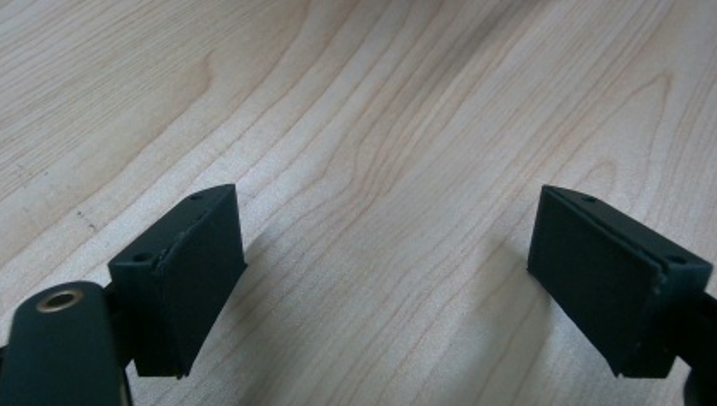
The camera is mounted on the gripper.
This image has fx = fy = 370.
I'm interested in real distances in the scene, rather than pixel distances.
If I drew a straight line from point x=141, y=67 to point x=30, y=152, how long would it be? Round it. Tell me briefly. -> Looks like 0.04 m.
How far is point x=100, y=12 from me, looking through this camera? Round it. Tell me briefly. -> Close to 0.15 m.
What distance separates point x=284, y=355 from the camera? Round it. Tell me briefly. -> Point x=284, y=355 sits about 0.09 m away.
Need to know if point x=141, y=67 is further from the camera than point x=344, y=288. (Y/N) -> Y.
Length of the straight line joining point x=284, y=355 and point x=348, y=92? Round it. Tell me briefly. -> approx 0.08 m
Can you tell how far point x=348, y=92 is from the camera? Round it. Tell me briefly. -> 0.13 m from the camera.
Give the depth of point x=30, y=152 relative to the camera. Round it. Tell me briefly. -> Maybe 0.12 m.
